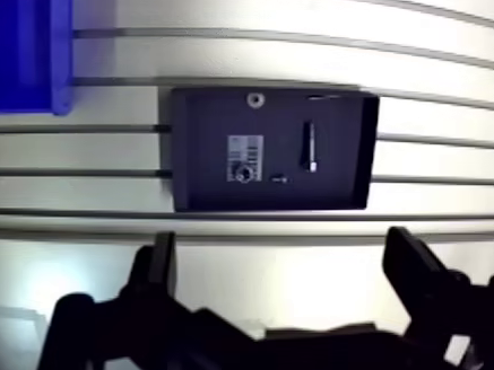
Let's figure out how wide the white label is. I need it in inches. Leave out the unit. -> 1.4
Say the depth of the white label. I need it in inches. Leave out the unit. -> 17.7
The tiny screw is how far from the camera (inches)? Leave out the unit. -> 18.0
